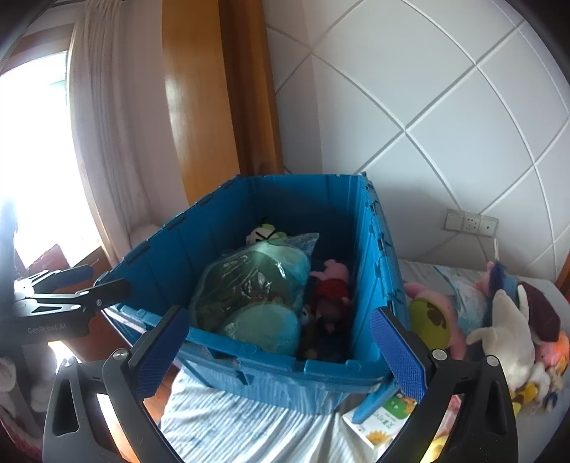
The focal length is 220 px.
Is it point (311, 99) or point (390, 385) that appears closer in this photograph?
point (390, 385)

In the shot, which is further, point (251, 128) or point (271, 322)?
point (251, 128)

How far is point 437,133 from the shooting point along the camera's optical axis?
0.52 metres

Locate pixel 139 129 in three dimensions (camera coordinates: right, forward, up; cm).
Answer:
(-84.7, 99.7, 68.7)

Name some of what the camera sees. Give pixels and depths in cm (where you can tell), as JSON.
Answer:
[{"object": "pink plush", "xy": [333, 281], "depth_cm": 51.6}, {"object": "white padded wall", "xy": [445, 100]}, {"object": "blue crate", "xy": [374, 256], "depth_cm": 27.2}, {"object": "glaring bright window", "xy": [32, 160]}, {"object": "pale curtain", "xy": [107, 142], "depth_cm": 85.7}, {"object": "socket plate", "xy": [470, 223]}]

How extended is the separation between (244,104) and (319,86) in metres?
0.26

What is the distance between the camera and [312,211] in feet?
2.23

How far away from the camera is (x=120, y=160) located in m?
1.00

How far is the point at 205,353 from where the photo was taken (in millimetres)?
197

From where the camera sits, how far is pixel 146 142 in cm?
103.3

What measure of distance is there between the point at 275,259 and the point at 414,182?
23.32 inches

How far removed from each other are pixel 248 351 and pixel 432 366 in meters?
0.15

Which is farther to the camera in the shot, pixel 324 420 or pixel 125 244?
pixel 125 244

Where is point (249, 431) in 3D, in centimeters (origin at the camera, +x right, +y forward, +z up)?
(-6.0, 30.6, -36.3)

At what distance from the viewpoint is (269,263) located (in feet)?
1.23

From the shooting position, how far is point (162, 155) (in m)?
1.04

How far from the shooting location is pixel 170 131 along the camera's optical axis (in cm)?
94.2

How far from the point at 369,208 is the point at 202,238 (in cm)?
37.0
